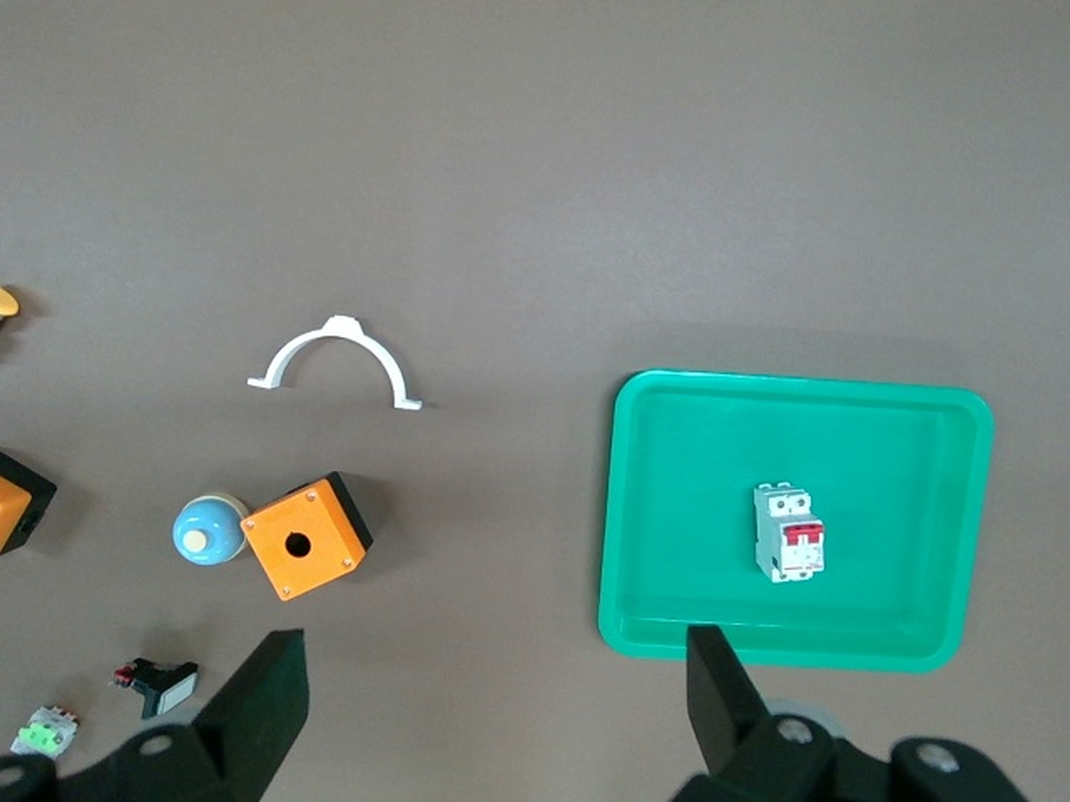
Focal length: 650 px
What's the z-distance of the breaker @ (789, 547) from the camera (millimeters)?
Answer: 525 millimeters
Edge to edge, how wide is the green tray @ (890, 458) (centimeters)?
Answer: 32.6 centimeters
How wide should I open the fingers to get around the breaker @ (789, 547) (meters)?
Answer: 0.060 meters
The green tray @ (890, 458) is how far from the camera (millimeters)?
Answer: 584 millimeters
